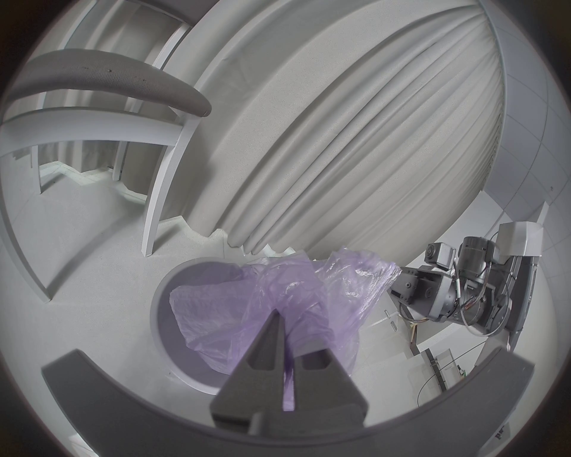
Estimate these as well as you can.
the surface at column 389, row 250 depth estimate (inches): 47.9
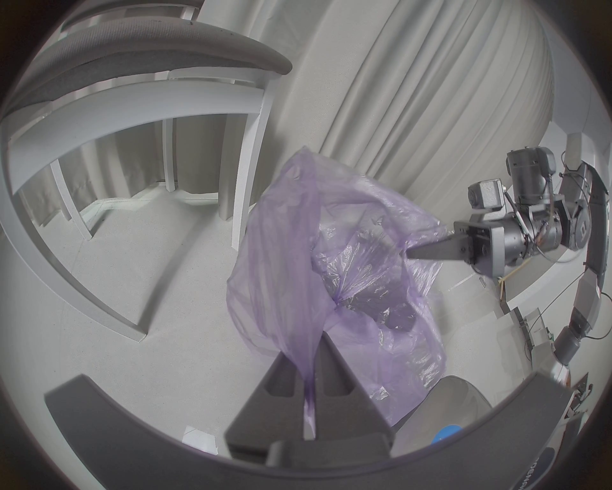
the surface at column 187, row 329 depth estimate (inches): 11.2
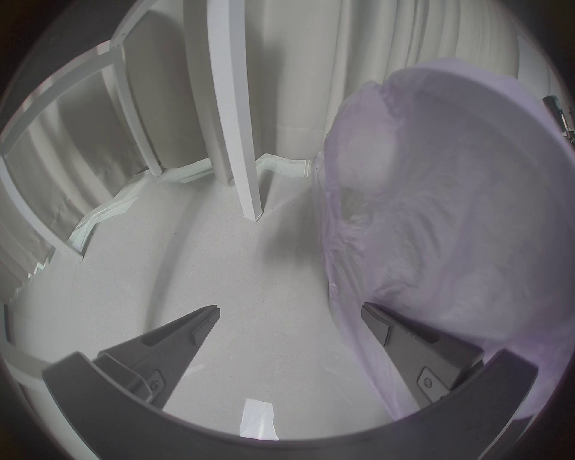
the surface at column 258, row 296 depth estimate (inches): 8.2
